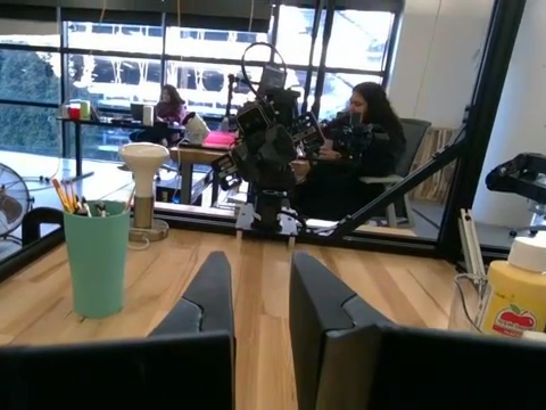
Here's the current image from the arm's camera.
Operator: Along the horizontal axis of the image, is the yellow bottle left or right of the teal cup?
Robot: right
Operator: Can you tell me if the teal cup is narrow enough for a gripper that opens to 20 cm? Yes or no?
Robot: Yes.
